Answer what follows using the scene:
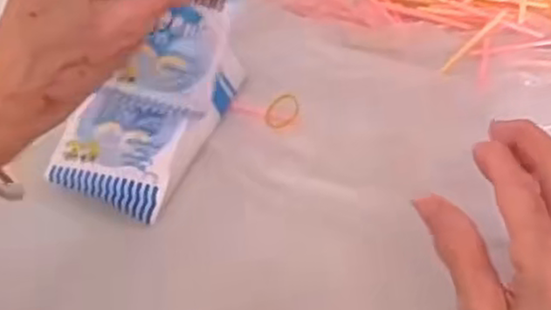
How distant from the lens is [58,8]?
312 millimetres

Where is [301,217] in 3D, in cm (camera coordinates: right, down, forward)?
(1.6, 3.6, 41.7)

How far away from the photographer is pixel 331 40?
0.428 metres

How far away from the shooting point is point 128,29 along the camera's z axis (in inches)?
13.07

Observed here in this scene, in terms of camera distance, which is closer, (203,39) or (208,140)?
(203,39)

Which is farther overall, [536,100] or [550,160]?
[536,100]

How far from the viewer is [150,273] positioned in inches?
16.97

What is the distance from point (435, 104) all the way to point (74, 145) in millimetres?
204

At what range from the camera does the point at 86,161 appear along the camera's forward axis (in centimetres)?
40.9

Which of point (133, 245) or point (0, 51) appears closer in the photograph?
point (0, 51)

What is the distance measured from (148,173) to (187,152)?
2.6 cm

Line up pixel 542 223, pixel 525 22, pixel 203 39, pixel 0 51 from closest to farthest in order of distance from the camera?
pixel 542 223
pixel 0 51
pixel 203 39
pixel 525 22

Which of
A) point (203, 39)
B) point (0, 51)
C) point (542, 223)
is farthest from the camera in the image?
point (203, 39)

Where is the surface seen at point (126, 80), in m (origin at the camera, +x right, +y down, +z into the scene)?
(-0.079, -0.041, 0.393)

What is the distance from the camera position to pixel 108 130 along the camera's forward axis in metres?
0.412

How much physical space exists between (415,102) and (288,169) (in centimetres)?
8.4

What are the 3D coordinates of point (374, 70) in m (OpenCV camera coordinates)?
(0.058, -0.050, 0.403)

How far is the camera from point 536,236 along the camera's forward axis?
0.908 ft

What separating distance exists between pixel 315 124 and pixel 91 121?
4.97 inches

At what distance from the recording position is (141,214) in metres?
0.407

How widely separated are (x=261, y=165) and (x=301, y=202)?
32 millimetres

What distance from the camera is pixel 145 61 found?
0.389 m
